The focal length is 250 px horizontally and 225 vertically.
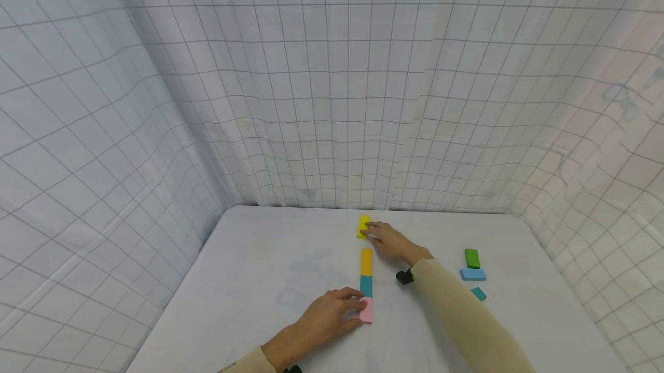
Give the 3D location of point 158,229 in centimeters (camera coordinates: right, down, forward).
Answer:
(-41.1, 10.5, 55.4)

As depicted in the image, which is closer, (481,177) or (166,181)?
(166,181)

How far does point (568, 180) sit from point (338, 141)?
61.0cm

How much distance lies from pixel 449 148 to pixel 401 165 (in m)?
0.140

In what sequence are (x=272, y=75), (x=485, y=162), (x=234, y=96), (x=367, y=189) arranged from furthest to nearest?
(x=367, y=189)
(x=485, y=162)
(x=234, y=96)
(x=272, y=75)

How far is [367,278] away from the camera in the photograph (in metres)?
0.648

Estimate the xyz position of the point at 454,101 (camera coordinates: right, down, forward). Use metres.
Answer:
(0.272, -0.231, 0.602)

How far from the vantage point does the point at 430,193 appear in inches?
32.14

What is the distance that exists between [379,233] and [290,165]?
33.7cm

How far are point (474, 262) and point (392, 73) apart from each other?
58.1 cm

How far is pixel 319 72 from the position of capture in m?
0.554

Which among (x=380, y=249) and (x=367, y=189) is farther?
(x=367, y=189)

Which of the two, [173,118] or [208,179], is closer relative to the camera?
[173,118]

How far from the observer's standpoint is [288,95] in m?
0.586

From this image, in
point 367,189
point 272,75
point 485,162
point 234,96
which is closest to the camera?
point 272,75

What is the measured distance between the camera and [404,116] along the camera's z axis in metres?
0.631

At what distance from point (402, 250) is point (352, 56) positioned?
19.65 inches

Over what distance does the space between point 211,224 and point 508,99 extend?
0.912m

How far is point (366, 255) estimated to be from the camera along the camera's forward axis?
70.1 centimetres

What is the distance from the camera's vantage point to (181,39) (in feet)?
1.671

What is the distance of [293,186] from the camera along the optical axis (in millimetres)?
807

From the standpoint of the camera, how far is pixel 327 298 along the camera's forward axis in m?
0.531

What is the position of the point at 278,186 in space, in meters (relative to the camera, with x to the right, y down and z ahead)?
(-0.210, -0.002, 0.813)
